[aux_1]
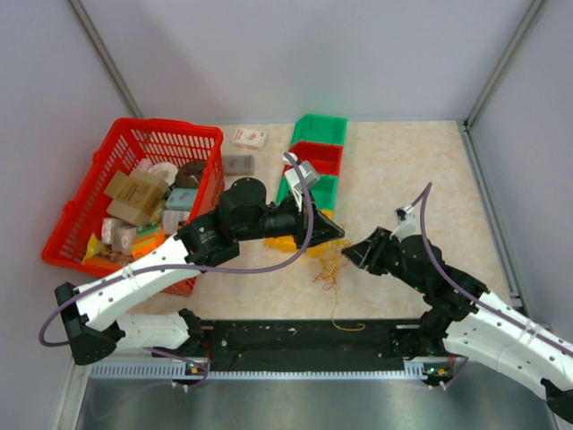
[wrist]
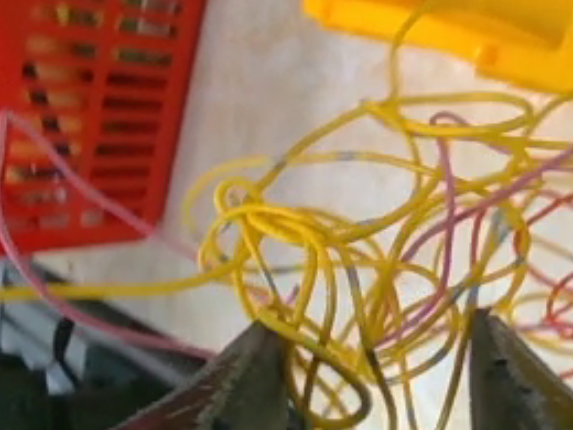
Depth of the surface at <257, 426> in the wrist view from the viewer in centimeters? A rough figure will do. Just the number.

11

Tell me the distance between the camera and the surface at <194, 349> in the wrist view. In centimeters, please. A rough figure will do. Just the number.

54

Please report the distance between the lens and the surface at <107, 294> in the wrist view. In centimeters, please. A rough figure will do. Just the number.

64

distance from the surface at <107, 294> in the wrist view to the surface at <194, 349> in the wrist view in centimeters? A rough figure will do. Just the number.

13

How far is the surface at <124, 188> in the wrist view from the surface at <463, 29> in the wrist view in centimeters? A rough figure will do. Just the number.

33

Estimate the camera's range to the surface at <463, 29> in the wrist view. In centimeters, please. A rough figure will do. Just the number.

26

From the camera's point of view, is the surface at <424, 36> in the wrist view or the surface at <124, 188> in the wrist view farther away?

surface at <124, 188> in the wrist view

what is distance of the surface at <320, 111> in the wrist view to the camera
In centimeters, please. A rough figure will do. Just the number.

45

